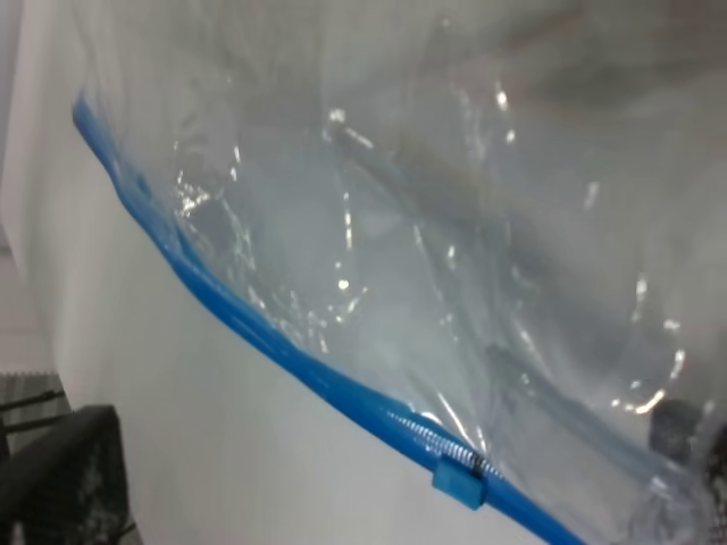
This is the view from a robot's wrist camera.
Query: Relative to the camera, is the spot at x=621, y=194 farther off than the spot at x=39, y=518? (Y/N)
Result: Y
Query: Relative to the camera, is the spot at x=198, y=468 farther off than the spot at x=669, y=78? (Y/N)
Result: Y
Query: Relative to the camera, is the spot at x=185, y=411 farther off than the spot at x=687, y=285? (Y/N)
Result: Y
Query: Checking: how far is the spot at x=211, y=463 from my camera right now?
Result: I'd say 12.3 inches.
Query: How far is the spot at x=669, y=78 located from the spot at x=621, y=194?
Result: Around 1.0 inches.
